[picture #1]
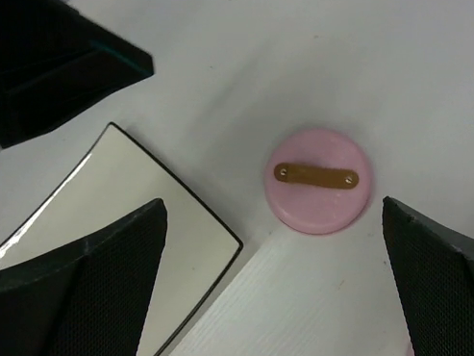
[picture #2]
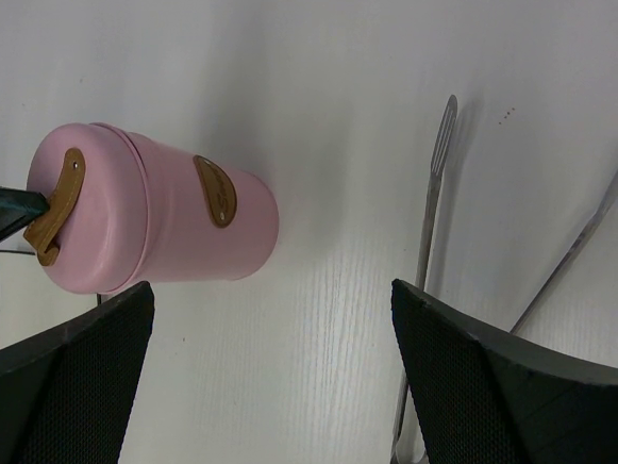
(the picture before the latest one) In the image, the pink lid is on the right.
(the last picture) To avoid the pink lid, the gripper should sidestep right.
